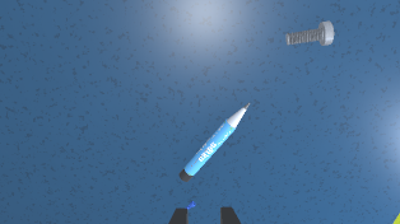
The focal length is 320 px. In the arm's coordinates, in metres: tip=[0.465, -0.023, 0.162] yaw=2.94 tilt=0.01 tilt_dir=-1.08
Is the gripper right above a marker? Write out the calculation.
Marker: pixel (212, 145)
Where the gripper would land: (202, 59)
Offset right in the picture ≈ 0.009 m
Offset up in the picture ≈ -0.083 m
Picture right, in the arm's axes = (cos(yaw), sin(yaw)) = (cos(2.94), sin(2.94)) = (-0.980, 0.200)
Picture up, in the arm's axes = (-sin(yaw), cos(yaw)) = (-0.200, -0.980)
Move = offset right · picture right + offset up · picture up = 0.009 · (-0.980, 0.200) + (-0.083) · (-0.200, -0.980) = (0.008, 0.083) m
Goal = tip + move = (0.465, -0.023) + (0.008, 0.083) = (0.473, 0.060) m
Distance to move = √(0.008² + 0.083²) = 0.083 m
Lined up (within 0.02 m)? 0.083 ≥ 0.02, so no
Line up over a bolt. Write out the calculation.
Bolt: pixel (310, 34)
Where the gripper would land: (202, 59)
Offset right in the picture ≈ 0.090 m
Offset up in the picture ≈ 0.021 m
Picture right, in the arm's axes = (cos(yaw), sin(yaw)) = (cos(2.94), sin(2.94)) = (-0.980, 0.200)
Picture up, in the arm's axes = (-sin(yaw), cos(yaw)) = (-0.200, -0.980)
Move = offset right · picture right + offset up · picture up = 0.090 · (-0.980, 0.200) + 0.021 · (-0.200, -0.980) = (-0.092, -0.003) m
Goal = tip + move = (0.465, -0.023) + (-0.092, -0.003) = (0.373, -0.026) m
Distance to move = √((-0.092)² + (-0.003)²) = 0.092 m
Lined up to begin with (within 0.02 m)? 0.092 ≥ 0.02, so no
